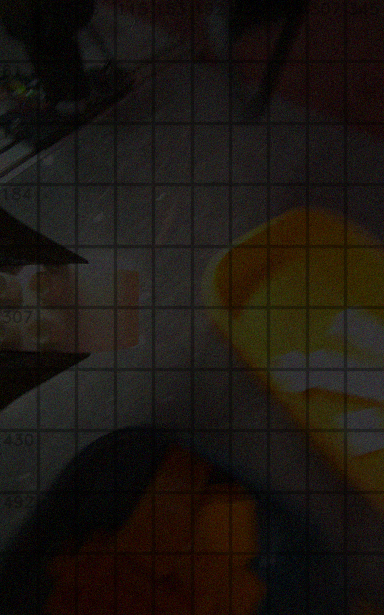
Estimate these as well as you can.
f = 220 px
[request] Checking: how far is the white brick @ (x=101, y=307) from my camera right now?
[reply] 8 cm
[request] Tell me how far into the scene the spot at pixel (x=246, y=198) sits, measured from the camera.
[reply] 30 cm
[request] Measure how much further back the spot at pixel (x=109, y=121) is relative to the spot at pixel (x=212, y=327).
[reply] 10 cm
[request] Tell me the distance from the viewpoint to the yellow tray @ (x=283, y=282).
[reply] 25 cm
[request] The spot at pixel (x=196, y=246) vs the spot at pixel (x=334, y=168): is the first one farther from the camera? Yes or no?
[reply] no
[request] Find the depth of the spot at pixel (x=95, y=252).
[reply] 24 cm
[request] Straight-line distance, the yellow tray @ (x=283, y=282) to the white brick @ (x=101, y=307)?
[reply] 22 cm
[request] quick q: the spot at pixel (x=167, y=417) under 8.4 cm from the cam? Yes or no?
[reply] no
